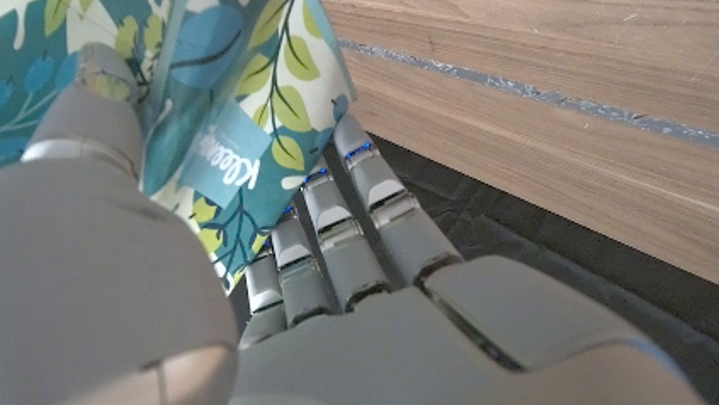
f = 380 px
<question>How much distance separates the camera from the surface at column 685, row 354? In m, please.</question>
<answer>0.508 metres.</answer>
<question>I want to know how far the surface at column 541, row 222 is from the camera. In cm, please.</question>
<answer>61.4 centimetres.</answer>
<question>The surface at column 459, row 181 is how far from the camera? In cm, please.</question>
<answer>68.5 centimetres.</answer>
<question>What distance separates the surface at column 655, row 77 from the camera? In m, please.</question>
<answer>0.315 metres.</answer>
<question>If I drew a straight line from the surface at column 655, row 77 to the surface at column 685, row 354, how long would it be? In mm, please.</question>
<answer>359 millimetres.</answer>
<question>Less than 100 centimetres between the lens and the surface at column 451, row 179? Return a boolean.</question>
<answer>True</answer>
